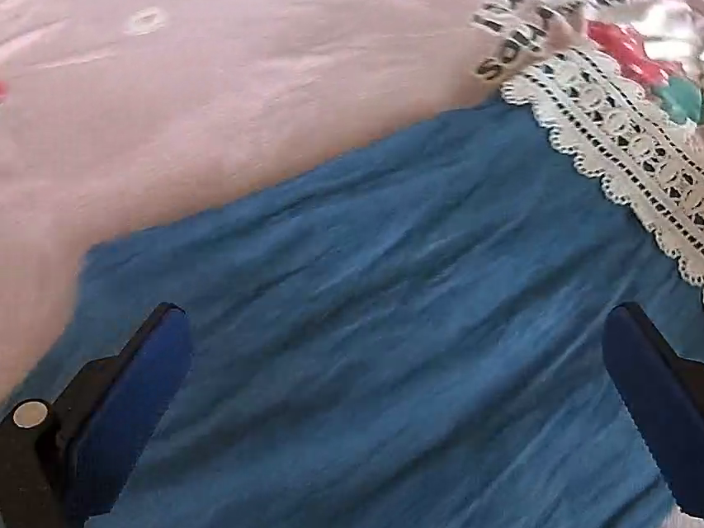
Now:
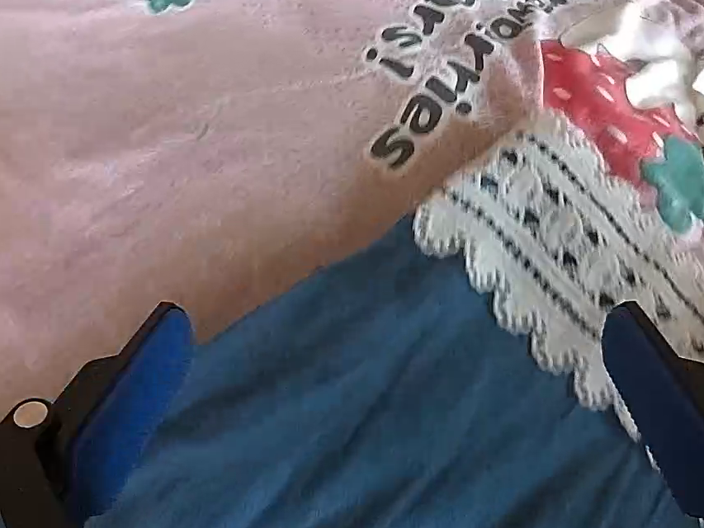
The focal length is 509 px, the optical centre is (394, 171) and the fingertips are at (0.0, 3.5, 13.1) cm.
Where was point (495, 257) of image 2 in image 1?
[551, 112]
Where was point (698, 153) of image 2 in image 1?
[696, 88]
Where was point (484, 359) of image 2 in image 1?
[544, 164]
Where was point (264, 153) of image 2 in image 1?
[403, 65]
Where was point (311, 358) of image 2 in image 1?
[439, 153]
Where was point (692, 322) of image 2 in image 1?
[682, 162]
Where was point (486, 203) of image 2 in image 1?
[546, 81]
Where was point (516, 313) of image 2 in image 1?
[564, 144]
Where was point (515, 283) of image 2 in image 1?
[564, 128]
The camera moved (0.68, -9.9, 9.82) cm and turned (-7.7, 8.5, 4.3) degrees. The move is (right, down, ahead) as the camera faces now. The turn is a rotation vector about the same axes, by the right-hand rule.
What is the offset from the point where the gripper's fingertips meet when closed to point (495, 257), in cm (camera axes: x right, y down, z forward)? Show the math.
Match in image 1: (551, 112)
Lens distortion: small
Without the rotation = (551, 112) rotated by (7.7, -8.5, -4.3) degrees = (467, 35)
Parallax in y = 35 − 257 = -222 px
Pixels from centre = 35 − 171 = -136 px
Depth = (focal length × move down − pixels from centre × move ahead) / parallax = (509 × (-9.9) − (-136) × 9.82) / (-222) = (-5039.1 − (-1335.52)) / (-222) = -3703.58 / (-222) = 16.7 cm
Right of the camera = (x − centre x) × depth / focal length = (495 − 394) × 16.7 / 509 = 3.3 cm
Down from the camera = (y − centre y) × depth / focal length = (257 − 171) × 16.7 / 509 = 2.8 cm
Offset = (right, down, depth) − fingertips = (3.3, 2.8, 16.7) − (0.0, 3.5, 13.1) = (3.3, -0.7, 3.6) cm
Between the fingers? no
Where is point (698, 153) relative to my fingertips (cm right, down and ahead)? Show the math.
Match in image 1: (696, 88)
Lens distortion: too large to triangulate
Depth ≈ 20.6 cm
Right of the camera ≈ 14.1 cm
Down from the camera ≈ -0.8 cm
Offset = (right, down, depth) − fingertips = (14.1, -0.8, 20.6) − (0.0, 3.5, 13.1) = (14.1, -4.3, 7.5) cm
Between the fingers? no
